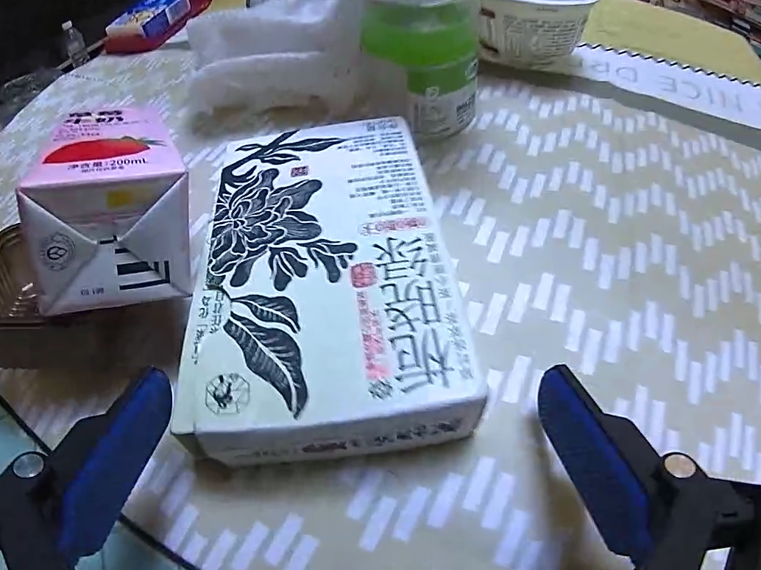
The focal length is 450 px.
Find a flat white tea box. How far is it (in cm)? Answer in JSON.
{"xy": [325, 280], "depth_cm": 12.8}
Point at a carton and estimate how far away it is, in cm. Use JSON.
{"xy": [104, 214], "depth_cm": 10.7}
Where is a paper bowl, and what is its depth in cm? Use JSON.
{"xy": [535, 19], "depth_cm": 21.6}
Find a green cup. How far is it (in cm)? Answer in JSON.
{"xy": [421, 56], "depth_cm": 17.9}
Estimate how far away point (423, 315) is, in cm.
11.7
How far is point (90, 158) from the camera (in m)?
0.12
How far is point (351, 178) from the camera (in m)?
0.16
